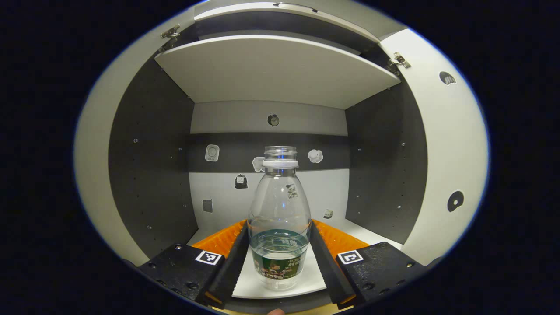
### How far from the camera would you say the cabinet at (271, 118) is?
It's 36.9 centimetres away.

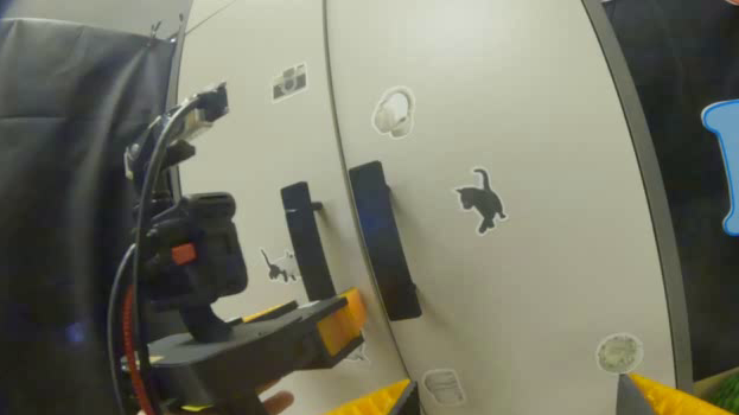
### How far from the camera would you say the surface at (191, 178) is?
It's 45.3 centimetres away.

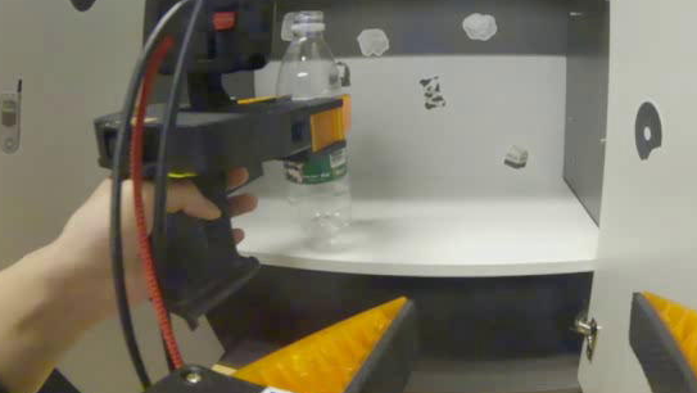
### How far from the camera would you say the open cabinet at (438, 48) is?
It's 55.5 centimetres away.

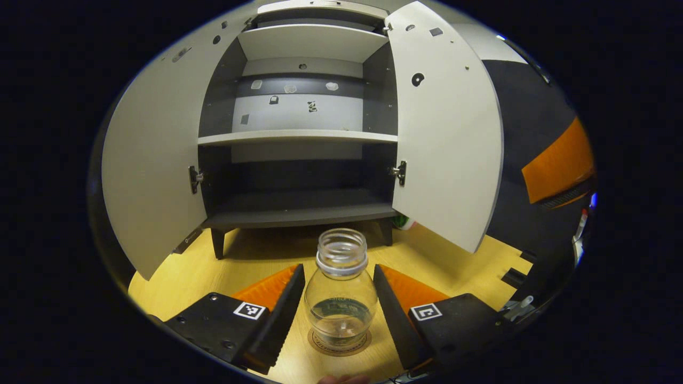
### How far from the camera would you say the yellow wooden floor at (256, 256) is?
It's 36.5 centimetres away.

